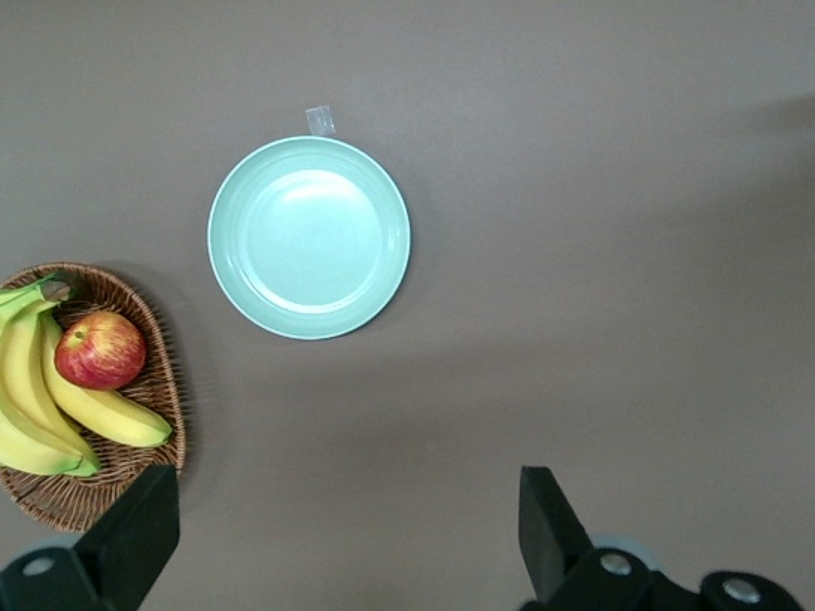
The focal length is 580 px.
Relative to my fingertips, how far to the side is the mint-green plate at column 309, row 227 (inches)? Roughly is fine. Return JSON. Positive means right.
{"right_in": -3}
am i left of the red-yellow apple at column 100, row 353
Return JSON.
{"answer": false}
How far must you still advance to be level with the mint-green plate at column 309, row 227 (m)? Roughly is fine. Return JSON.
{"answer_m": 0.42}
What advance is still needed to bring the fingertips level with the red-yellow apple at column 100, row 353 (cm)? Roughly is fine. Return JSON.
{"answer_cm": 36}
